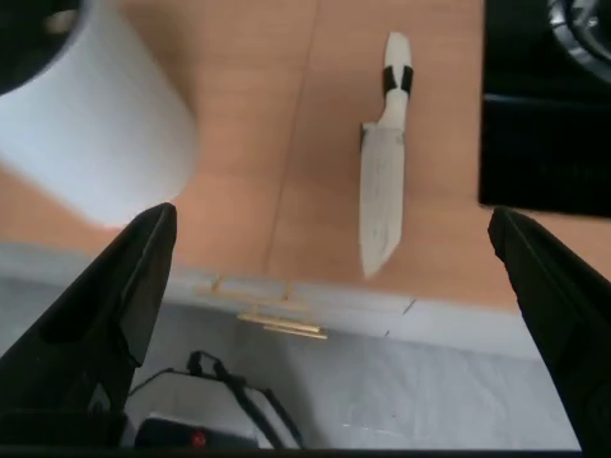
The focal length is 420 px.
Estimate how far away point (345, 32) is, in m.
0.517
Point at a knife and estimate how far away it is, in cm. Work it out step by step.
Position in the image: (385, 166)
Edges: (361, 153), (404, 156)
Size in pixels = sqrt((404 - 361)^2 + (156 - 153)^2) = 43 px
Physical size ≈ 4.4 cm
Depth = focal length * physical size / size in pixels = 420 * 4.4 / 43 = 43.0 cm
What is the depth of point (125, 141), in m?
0.347
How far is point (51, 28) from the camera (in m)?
0.289
